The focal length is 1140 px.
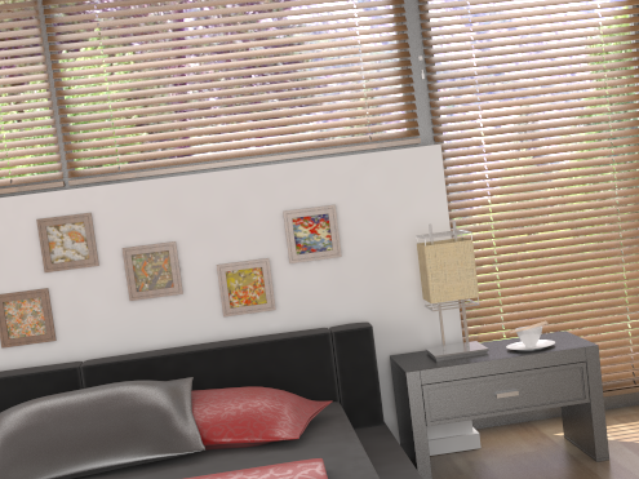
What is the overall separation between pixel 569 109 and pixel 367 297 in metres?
1.21

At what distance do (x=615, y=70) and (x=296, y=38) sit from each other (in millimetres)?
1339

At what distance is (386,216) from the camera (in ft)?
14.4

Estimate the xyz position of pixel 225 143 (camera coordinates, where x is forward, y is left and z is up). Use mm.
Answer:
(4625, 376, 380)

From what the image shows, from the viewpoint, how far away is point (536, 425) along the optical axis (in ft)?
15.4

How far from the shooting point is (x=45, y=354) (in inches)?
170

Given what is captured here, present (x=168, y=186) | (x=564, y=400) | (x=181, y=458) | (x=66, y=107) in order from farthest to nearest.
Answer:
(x=66, y=107)
(x=168, y=186)
(x=564, y=400)
(x=181, y=458)

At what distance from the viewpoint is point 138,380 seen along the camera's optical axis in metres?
4.16

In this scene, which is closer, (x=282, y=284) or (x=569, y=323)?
(x=282, y=284)

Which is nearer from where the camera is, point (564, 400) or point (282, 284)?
point (564, 400)

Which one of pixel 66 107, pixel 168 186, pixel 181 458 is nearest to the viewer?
pixel 181 458

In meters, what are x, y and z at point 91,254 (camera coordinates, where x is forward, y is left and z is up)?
(4.30, 0.85, -0.06)

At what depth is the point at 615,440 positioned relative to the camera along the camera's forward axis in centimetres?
431

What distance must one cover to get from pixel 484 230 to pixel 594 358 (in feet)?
2.84

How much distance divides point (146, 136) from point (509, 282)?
5.23ft

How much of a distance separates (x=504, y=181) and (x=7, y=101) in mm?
2004

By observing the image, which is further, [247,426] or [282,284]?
[282,284]

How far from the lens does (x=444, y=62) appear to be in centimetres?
473

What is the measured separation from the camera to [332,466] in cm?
327

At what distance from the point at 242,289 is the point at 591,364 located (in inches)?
52.4

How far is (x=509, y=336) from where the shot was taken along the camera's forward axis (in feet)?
15.5

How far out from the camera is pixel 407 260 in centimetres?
441

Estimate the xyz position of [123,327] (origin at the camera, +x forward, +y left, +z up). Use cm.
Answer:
(433, 74, -33)
